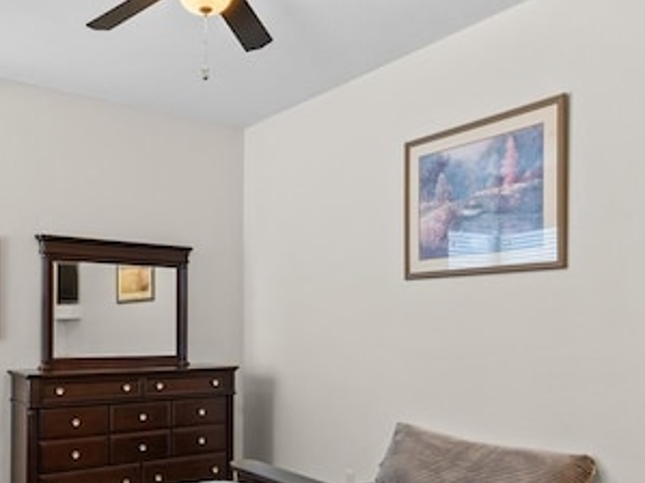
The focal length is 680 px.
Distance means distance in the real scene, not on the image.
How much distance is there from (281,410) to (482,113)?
230 cm

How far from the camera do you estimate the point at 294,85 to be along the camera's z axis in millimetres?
4275

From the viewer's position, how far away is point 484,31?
353 centimetres

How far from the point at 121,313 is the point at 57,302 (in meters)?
0.42

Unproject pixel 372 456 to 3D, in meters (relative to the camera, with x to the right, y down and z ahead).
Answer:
(0.28, 1.24, 3.85)

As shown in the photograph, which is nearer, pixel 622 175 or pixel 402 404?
pixel 622 175

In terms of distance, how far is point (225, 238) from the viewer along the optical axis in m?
4.93

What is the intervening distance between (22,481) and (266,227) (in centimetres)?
233

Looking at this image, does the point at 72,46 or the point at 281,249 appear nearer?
the point at 72,46

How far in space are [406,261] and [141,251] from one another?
5.65 ft

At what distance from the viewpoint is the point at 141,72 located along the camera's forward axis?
395 centimetres

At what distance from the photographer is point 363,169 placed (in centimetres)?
413

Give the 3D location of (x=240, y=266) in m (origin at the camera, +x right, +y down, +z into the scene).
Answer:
(-0.62, 0.19, 4.99)

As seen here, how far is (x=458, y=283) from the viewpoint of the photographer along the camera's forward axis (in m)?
3.51

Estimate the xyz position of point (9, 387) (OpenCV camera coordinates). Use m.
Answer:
(-1.88, 0.87, 3.81)

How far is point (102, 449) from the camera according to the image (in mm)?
3689

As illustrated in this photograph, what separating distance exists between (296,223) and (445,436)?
1809mm

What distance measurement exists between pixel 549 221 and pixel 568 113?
464mm

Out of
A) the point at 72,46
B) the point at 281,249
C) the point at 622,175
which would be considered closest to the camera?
the point at 622,175

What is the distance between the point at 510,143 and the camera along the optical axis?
3.35 meters

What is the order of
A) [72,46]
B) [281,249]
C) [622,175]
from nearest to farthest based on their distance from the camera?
1. [622,175]
2. [72,46]
3. [281,249]

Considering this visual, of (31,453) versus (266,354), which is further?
(266,354)

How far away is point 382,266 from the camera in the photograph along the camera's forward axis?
3933 mm
